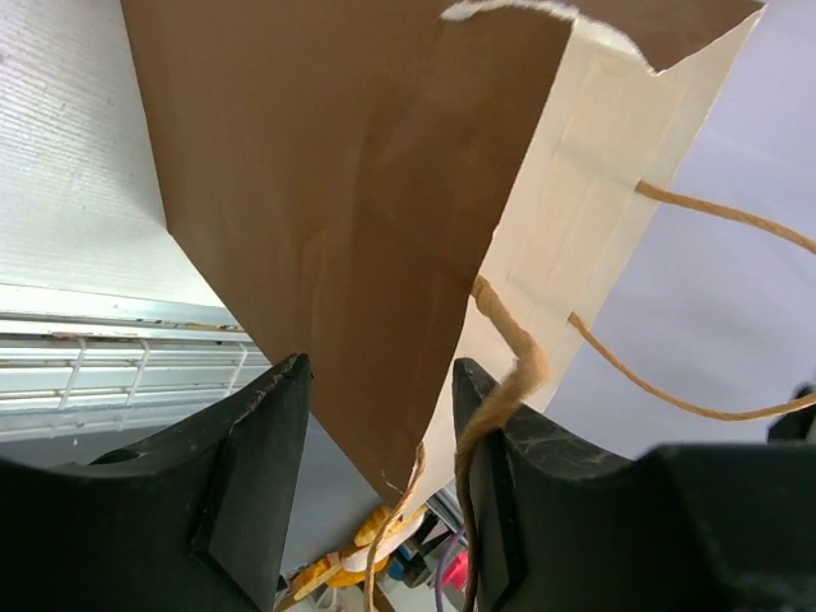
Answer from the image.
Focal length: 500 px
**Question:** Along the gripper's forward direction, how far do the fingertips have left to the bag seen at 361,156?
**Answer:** Approx. 5.3 cm.

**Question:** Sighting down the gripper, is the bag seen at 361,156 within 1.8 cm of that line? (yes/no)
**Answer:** No.

